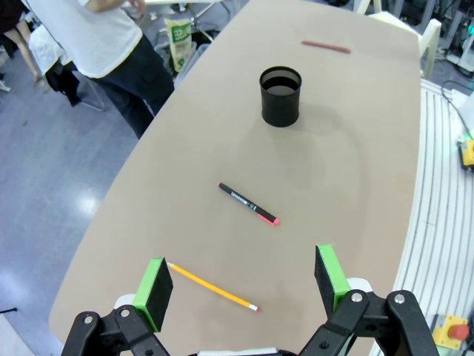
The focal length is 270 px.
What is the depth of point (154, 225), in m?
0.504
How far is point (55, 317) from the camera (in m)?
0.438
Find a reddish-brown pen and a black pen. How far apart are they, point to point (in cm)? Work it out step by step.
Reddish-brown pen: at (336, 48), depth ≈ 65.0 cm
Black pen: at (264, 214), depth ≈ 47.8 cm
Offset in the image plane ≈ 48.7 cm
Depth offset = 65.0 - 47.8 = 17.2 cm
Straight-line distance = sqrt(offset in the image plane^2 + depth offset^2) = sqrt(48.7^2 + 17.2^2) = 51.6 cm
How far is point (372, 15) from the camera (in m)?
1.077
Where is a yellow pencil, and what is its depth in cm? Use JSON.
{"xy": [254, 307], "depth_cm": 41.2}
